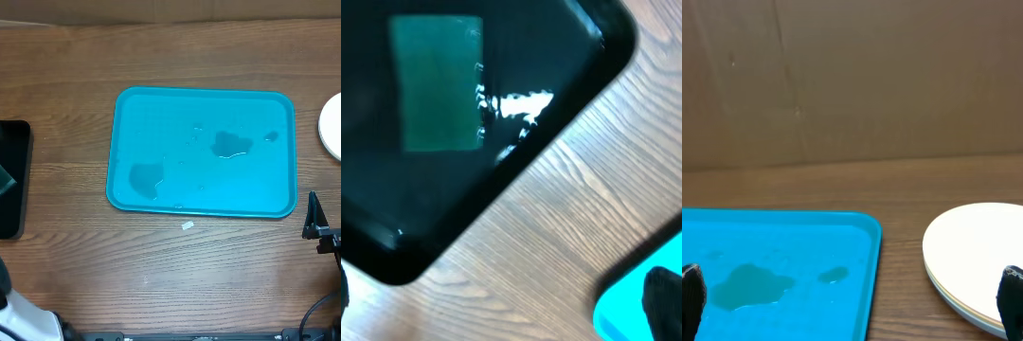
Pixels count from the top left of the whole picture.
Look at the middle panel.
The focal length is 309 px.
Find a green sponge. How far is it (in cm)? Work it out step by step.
Pixel: (436, 81)
Opposite edges: (398, 84), (480, 83)
Size in the image = √((480 − 398)² + (84 − 83)²) = 82 px
Real size ≈ 5.5 cm
Depth = focal length × real size ÷ size in the image = 309 × 5.5 ÷ 82 = 20.7 cm
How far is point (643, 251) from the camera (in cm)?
32.2
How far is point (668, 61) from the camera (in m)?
0.256
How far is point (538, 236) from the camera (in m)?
0.299
